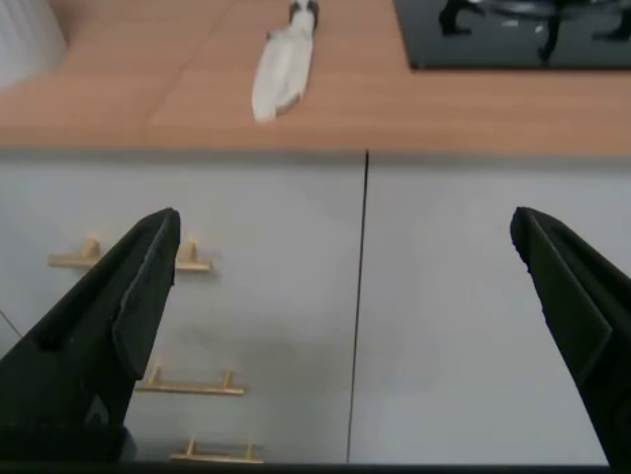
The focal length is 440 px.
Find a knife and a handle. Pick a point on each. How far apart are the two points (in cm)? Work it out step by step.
Knife: at (286, 58), depth ≈ 31.0 cm
Handle: at (157, 386), depth ≈ 53.1 cm
Offset in the image plane ≈ 35.4 cm
Depth offset = 53.1 - 31.0 = 22.1 cm
Total distance = √(offset in the image plane² + depth offset²) = √(35.4² + 22.1²) = 41.7 cm
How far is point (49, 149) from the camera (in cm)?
30.5
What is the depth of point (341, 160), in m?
0.297
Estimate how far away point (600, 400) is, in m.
0.088
